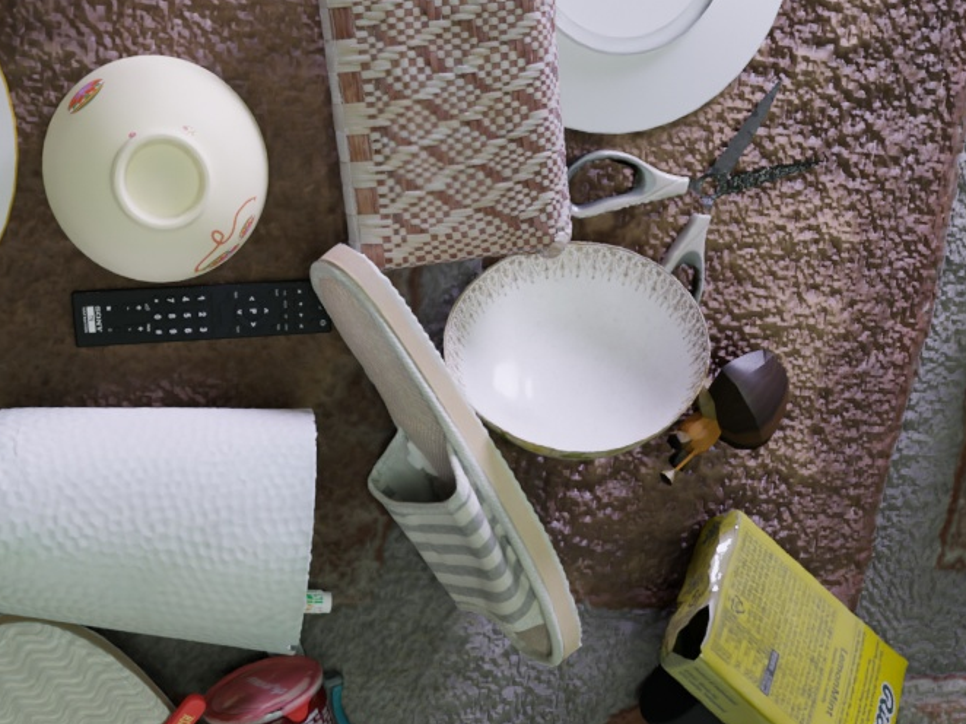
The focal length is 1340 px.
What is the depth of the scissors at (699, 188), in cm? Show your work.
Edge pixels: (573, 215), (818, 160)
Physical size across the line of sight ≈ 14.7 cm
Size in the image = √((818 - 573)² + (215 - 160)²) = 251 px
Distance from the camera = focal length · physical size / size in the image = 1340 · 14.7 / 251 = 78.5 cm
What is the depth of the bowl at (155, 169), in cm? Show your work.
Edge pixels: (155, 55), (155, 284)
Physical size across the line of sight ≈ 11.6 cm
Size in the image = 284 - 55 = 229 px
Distance from the camera = focal length · physical size / size in the image = 1340 · 11.6 / 229 = 67.9 cm
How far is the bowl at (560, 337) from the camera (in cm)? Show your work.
Edge pixels: (443, 350), (710, 350)
Physical size across the line of sight ≈ 15.0 cm
Size in the image = 710 - 443 = 267 px
Distance from the camera = focal length · physical size / size in the image = 1340 · 15.0 / 267 = 75.3 cm
